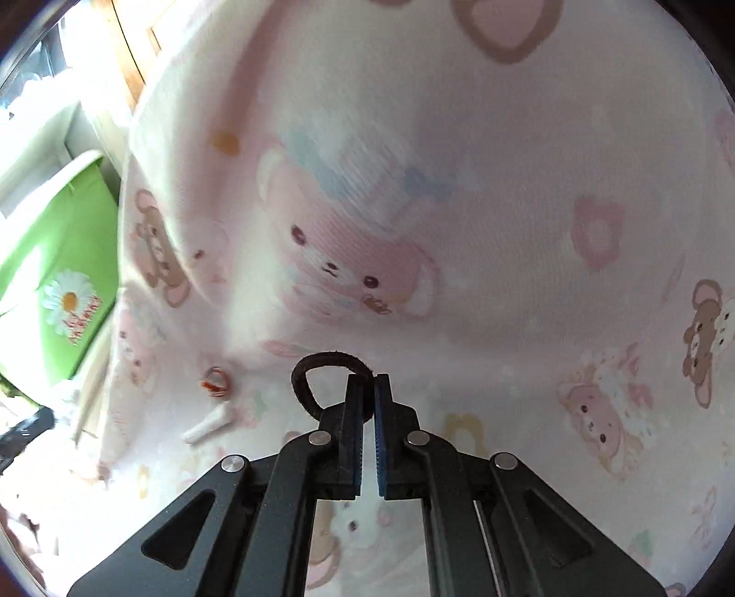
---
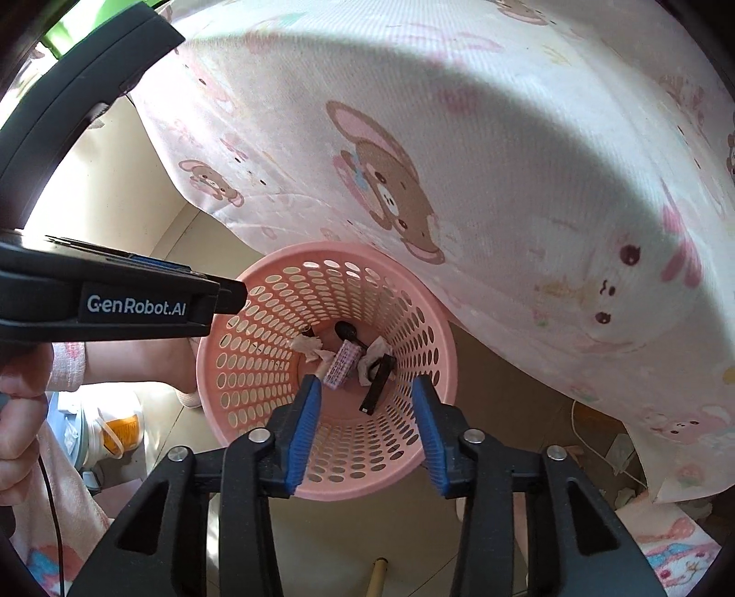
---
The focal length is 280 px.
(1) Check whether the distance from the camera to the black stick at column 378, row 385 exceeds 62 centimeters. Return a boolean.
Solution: false
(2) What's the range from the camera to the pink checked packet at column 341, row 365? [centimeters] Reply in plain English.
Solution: From where the picture was taken, the pink checked packet at column 341, row 365 is about 40.0 centimeters away.
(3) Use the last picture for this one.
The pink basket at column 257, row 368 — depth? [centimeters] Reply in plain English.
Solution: The pink basket at column 257, row 368 appears at a camera distance of 33.8 centimeters.
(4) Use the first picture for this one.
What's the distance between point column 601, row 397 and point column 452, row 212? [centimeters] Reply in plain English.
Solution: Between point column 601, row 397 and point column 452, row 212, the distance is 13.0 centimeters.
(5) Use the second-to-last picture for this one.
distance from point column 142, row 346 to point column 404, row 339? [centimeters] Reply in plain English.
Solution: A straight line from point column 142, row 346 to point column 404, row 339 would be 23.3 centimeters long.
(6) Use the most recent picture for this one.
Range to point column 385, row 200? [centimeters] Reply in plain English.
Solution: From the lens, point column 385, row 200 is about 11.9 centimeters away.
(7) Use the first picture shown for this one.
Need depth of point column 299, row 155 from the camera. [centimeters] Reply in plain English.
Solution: The camera is separated from point column 299, row 155 by 6.4 centimeters.
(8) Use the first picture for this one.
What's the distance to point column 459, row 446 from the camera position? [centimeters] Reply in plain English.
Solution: The z-distance from the camera to point column 459, row 446 is 12.4 centimeters.
